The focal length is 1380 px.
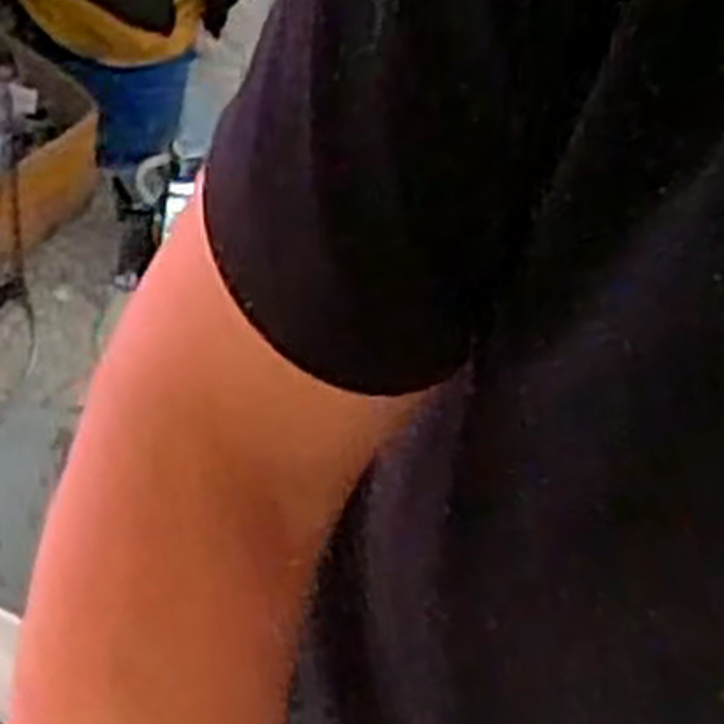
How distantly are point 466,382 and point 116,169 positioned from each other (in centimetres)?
147.4

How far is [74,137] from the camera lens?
1732 mm

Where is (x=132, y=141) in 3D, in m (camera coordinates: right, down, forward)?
(-0.306, -0.294, 1.823)

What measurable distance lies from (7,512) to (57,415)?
0.138 m

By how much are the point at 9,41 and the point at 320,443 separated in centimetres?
144.5

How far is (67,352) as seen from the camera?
1.732 metres

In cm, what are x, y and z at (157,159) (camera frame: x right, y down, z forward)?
(-27.7, -27.5, 185.0)

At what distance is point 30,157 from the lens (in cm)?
171.0

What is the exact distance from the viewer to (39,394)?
1656 mm

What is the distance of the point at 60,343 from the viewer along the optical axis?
1.751m

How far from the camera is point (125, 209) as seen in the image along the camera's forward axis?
5.988 feet

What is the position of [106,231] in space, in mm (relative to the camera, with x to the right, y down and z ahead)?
(-341, -175, 1820)

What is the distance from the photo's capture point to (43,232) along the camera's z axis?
1827 millimetres

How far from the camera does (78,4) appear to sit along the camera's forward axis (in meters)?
1.622

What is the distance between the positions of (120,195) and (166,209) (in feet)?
0.365

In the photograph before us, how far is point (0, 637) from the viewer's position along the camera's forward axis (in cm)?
66.5
